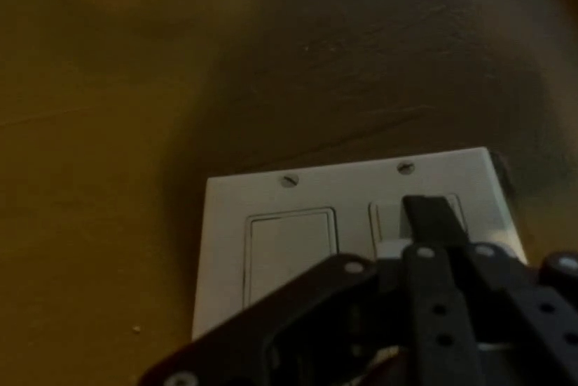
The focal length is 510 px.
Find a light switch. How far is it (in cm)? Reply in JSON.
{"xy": [291, 242], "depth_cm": 18.7}
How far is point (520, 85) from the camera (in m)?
0.233
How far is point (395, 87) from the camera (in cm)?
24.0
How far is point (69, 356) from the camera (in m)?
0.175
